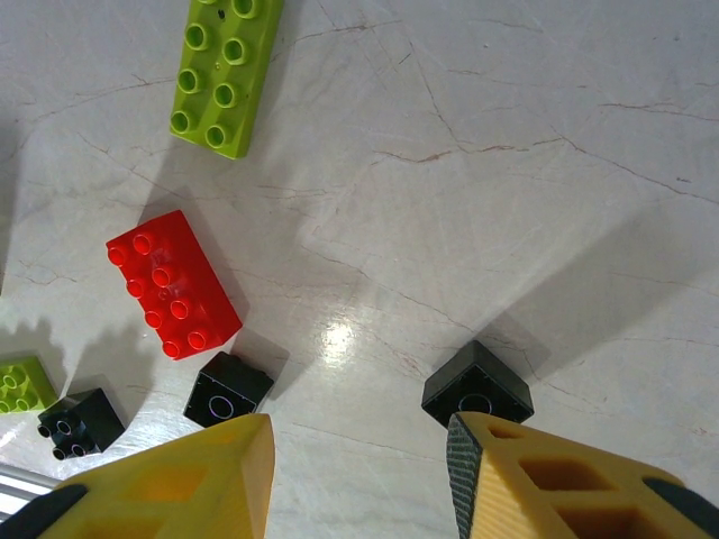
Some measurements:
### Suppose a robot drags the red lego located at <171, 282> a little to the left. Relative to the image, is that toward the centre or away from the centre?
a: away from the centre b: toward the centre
a

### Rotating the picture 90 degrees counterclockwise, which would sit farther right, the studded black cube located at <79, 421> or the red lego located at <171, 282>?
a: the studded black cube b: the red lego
a

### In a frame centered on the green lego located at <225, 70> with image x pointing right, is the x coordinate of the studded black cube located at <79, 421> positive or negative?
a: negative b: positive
a

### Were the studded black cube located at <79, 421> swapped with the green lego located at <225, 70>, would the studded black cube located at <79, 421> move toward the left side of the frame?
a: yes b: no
b

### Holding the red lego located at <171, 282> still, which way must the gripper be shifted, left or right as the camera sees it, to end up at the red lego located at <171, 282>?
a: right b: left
b

